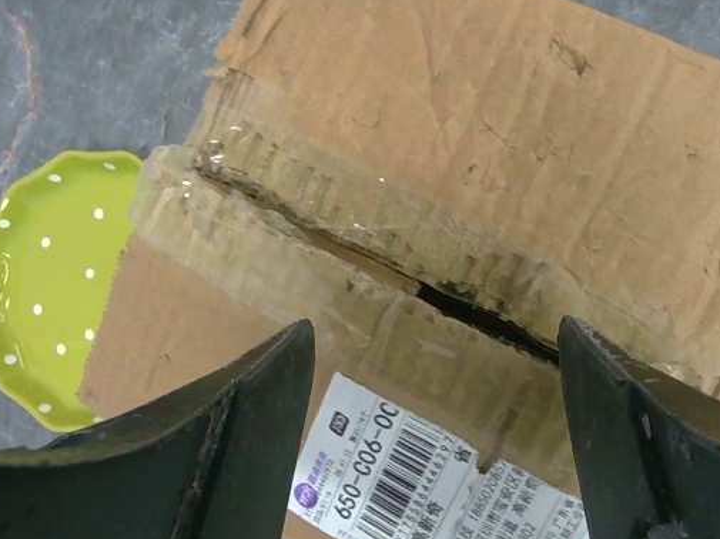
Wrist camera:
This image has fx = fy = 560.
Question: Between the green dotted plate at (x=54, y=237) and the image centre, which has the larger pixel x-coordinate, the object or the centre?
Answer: the centre

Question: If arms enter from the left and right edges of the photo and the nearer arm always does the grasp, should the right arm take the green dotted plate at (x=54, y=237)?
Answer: no

